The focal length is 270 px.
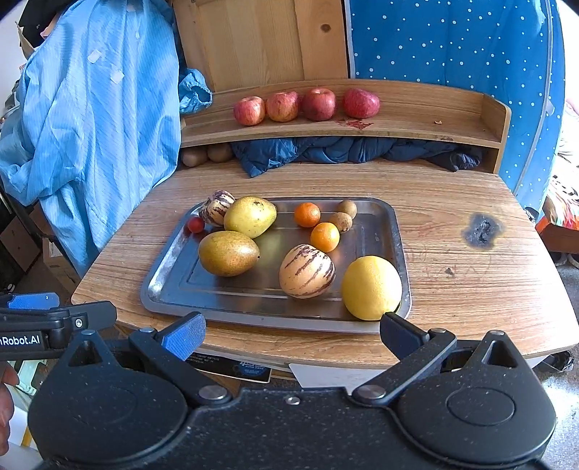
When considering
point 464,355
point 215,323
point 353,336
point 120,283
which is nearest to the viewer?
point 464,355

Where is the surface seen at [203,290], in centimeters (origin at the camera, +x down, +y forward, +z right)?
(4.8, 29.7, -10.3)

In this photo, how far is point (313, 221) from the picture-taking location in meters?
0.338

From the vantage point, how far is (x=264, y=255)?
0.325 m

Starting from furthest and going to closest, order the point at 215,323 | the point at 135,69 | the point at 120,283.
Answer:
the point at 135,69, the point at 120,283, the point at 215,323

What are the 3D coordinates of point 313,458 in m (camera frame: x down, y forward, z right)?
(0.038, 0.038, 0.004)

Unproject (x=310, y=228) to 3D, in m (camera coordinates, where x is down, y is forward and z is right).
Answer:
(-0.026, 0.348, 0.023)

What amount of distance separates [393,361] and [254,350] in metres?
0.127

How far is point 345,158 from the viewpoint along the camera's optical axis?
0.460 metres

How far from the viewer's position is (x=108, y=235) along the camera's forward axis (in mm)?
407

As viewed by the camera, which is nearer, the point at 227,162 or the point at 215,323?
the point at 215,323

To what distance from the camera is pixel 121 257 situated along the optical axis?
35.6 centimetres

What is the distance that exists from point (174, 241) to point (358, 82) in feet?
1.415

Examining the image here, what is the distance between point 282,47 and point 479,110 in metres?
0.422

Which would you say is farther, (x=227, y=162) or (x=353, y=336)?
(x=227, y=162)

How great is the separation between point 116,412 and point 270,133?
471 millimetres

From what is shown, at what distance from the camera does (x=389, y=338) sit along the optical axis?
11.4cm

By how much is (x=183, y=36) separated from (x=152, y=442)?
0.661 meters

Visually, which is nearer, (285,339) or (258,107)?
(285,339)

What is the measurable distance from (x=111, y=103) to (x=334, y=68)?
0.418 metres

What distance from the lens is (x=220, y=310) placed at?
0.274 m

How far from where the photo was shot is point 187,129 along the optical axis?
53.8cm

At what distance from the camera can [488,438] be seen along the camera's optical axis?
0.108 feet
